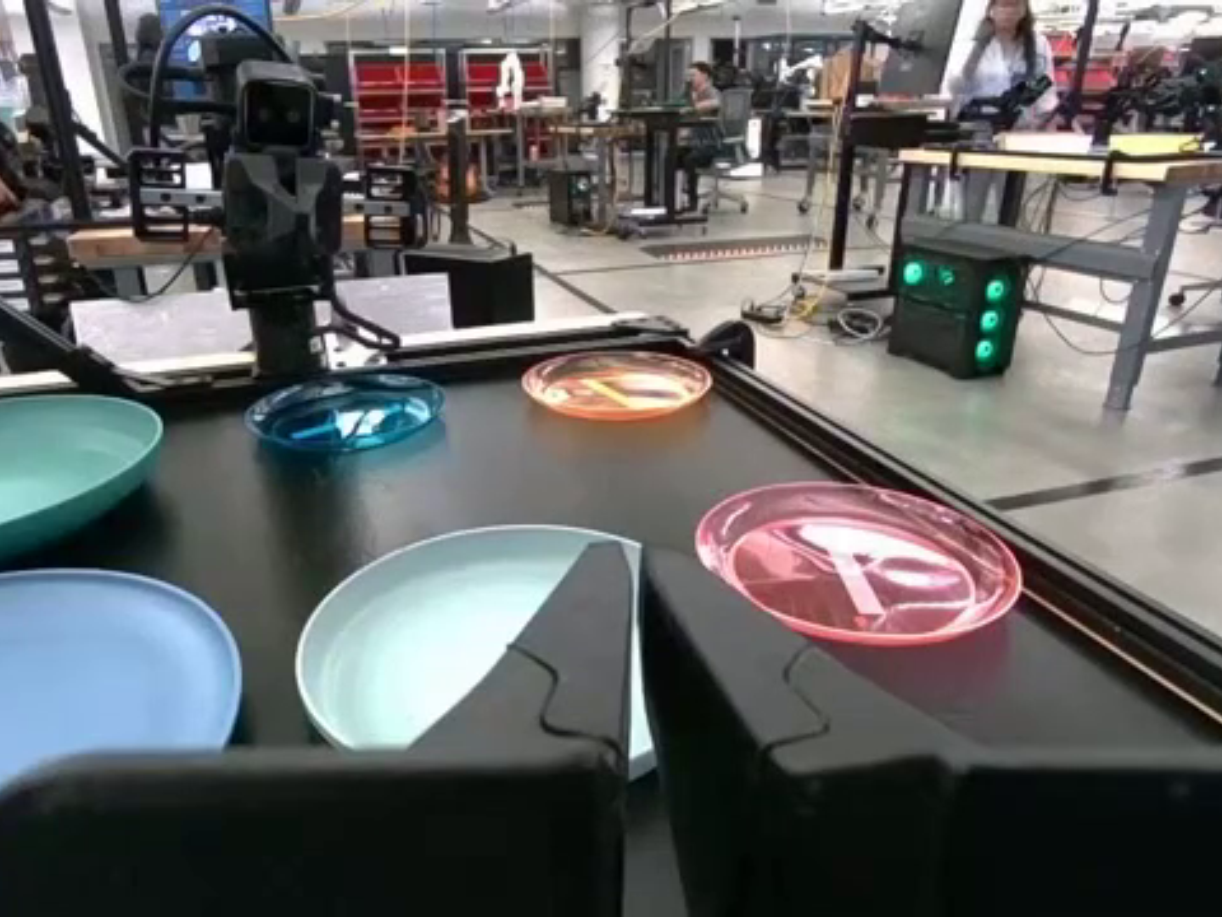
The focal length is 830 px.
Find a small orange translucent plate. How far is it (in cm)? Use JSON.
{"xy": [602, 385], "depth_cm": 71.3}
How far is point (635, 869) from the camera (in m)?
0.27
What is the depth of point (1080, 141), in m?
2.77
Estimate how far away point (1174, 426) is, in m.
2.55
